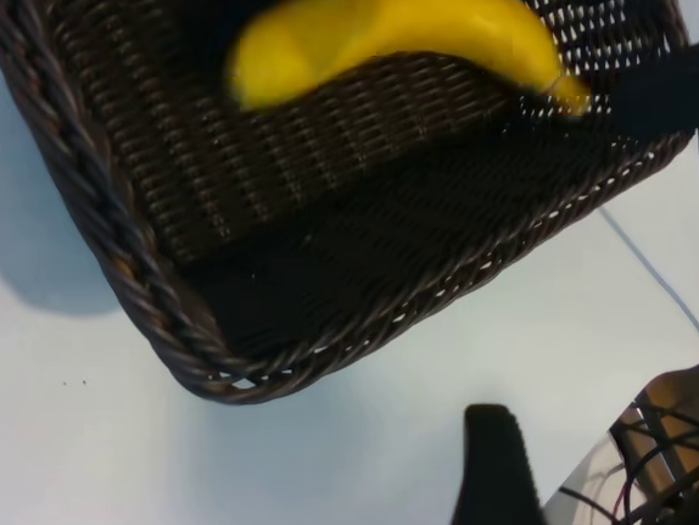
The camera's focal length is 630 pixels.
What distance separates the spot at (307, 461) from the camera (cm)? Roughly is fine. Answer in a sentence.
Looking through the camera, the spot at (307, 461) is about 34 cm away.
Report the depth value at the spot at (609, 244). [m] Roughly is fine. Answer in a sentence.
Relative to the camera, the spot at (609, 244) sits at a depth of 0.44 m.
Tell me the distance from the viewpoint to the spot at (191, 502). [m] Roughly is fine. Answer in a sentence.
Seen from the camera, the spot at (191, 502) lies at a depth of 0.31 m.
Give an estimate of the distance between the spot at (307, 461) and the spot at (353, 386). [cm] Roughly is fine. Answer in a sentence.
The actual distance between the spot at (307, 461) and the spot at (353, 386) is close to 5 cm.
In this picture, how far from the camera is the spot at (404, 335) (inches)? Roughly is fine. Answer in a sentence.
The z-distance from the camera to the spot at (404, 335) is 15 in.
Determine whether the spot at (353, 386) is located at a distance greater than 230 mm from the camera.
yes
